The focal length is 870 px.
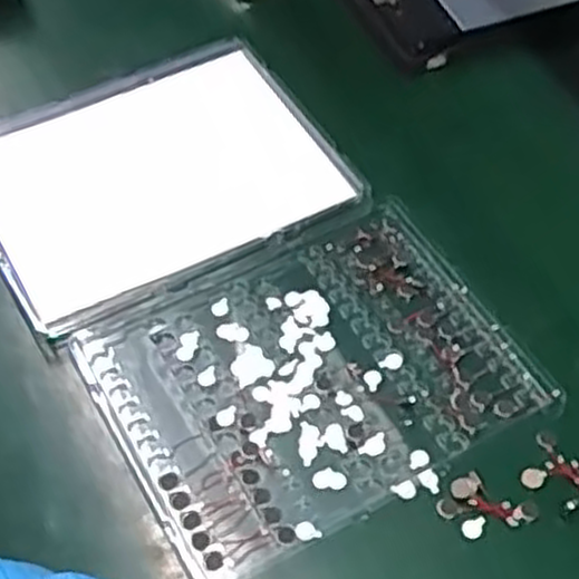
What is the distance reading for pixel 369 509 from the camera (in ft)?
1.352

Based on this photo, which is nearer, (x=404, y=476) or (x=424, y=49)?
(x=404, y=476)

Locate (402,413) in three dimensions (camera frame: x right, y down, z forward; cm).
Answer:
(5.9, 6.5, 44.9)

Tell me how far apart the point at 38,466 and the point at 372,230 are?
233 millimetres

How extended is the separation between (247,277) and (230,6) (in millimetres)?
243

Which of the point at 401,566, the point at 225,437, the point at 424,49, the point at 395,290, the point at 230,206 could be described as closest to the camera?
the point at 401,566

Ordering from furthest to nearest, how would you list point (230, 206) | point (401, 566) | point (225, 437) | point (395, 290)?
point (230, 206) → point (395, 290) → point (225, 437) → point (401, 566)

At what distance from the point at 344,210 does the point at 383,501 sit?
186 millimetres

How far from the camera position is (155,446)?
43.9 centimetres

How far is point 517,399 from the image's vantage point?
1.482 ft

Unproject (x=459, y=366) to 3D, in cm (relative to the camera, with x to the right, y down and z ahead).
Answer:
(9.2, 4.3, 46.9)

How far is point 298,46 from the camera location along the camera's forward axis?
2.095ft

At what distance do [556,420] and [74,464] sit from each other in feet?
0.814

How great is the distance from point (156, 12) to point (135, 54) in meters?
0.041

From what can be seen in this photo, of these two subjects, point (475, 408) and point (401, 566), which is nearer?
point (401, 566)

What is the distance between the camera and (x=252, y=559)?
0.399 m

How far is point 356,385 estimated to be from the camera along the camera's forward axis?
0.459 m

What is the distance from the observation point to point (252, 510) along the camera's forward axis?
0.415m

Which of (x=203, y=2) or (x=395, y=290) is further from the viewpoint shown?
(x=203, y=2)

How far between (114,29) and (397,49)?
208 mm

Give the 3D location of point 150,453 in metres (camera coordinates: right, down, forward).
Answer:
(-0.071, 0.084, 0.438)

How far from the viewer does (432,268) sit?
50.3cm

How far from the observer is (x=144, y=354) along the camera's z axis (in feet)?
1.556
